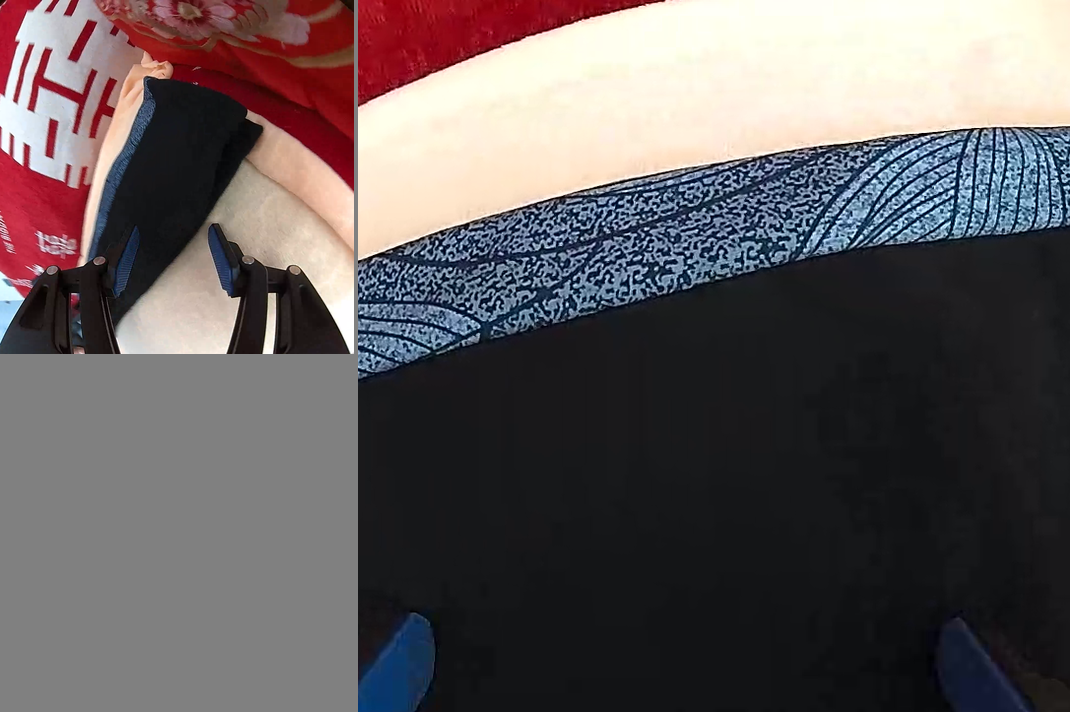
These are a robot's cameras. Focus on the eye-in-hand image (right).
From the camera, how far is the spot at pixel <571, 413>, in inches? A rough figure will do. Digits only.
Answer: 5
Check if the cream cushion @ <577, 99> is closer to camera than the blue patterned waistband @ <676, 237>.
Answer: No
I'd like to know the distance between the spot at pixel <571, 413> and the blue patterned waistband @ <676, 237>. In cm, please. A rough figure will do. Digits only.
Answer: 5
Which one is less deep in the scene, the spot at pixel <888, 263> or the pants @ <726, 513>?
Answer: pants @ <726, 513>
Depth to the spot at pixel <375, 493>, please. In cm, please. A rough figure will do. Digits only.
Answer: 13
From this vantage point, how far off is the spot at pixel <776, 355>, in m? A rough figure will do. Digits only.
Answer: 0.14
